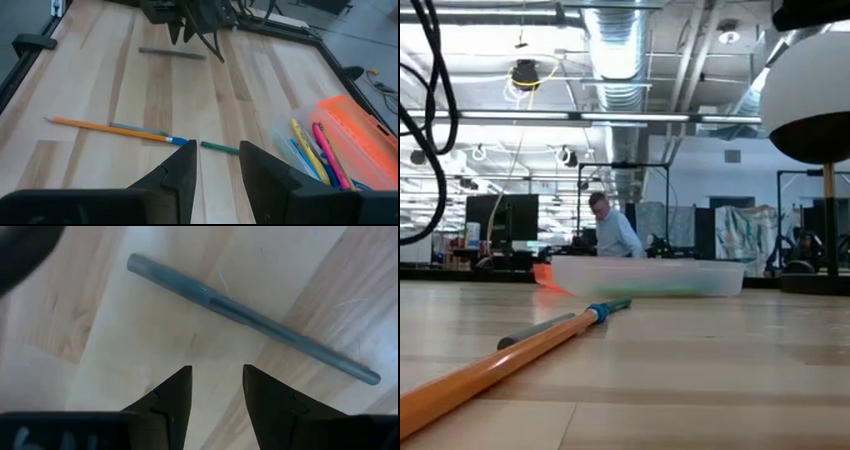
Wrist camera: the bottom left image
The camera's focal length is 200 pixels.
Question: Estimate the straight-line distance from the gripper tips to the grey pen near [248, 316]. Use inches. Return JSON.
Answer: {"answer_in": 1.4}

